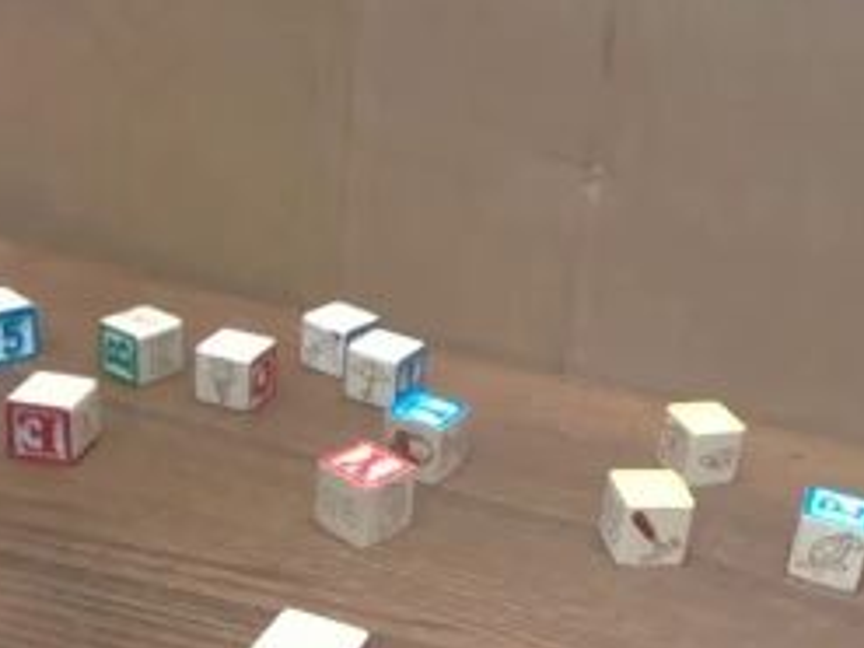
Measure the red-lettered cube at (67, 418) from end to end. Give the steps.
Real size ~ 3.8 cm
Endpoints: (8, 418), (99, 418)
Size in the image = 99 - 8 = 91 px
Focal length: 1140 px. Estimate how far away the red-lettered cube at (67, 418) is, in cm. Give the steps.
Depth = focal length * real size / size in the image = 1140 * 3.8 / 91 = 47.6 cm
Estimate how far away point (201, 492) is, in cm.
49.8
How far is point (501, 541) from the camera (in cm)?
48.8
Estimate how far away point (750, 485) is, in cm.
56.2
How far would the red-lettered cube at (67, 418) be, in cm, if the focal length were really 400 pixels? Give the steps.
Depth = focal length * real size / size in the image = 400 * 3.8 / 91 = 16.7 cm
